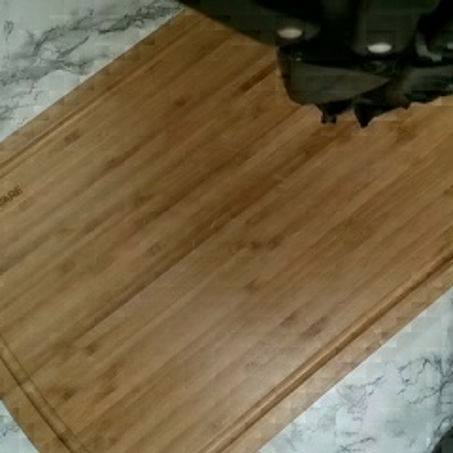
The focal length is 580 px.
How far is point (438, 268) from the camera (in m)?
0.419
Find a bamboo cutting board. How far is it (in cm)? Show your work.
Pixel: (216, 274)
Edges: (114, 63), (344, 372)
Span in pixels = √((344 − 114)² + (372 − 63)²) = 385 px
True span ≈ 29.2 cm
Depth = focal length × true span ÷ span in pixels = 580 × 29.2 ÷ 385 = 44.0 cm
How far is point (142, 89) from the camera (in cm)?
45.4
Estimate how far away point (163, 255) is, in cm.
42.4
